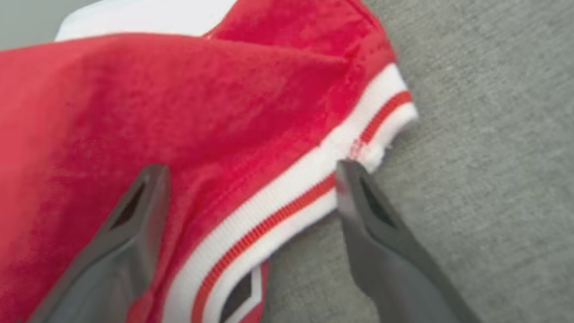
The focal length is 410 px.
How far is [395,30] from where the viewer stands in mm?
130

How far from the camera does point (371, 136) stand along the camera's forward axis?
11.2cm

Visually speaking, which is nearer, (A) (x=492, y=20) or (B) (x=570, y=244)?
(B) (x=570, y=244)

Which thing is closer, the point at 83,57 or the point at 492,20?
the point at 83,57

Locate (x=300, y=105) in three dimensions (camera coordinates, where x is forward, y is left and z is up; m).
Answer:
(0.116, -0.004, 0.016)

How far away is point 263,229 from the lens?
111 millimetres

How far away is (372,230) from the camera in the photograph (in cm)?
8.7

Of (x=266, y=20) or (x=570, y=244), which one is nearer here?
(x=570, y=244)

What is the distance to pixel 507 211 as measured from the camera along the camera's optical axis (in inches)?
3.95

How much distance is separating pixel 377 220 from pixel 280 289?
41 millimetres

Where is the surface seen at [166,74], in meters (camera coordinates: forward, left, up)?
(0.103, 0.031, 0.023)

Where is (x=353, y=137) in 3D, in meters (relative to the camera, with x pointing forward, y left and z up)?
(0.113, -0.018, 0.007)

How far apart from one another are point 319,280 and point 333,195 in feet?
0.07

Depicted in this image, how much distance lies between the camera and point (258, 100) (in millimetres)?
111

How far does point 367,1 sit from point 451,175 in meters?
0.07

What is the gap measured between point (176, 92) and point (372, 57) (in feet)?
0.17

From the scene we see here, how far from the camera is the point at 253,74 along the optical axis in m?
0.11

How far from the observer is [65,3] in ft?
1.69

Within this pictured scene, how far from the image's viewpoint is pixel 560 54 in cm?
10.8
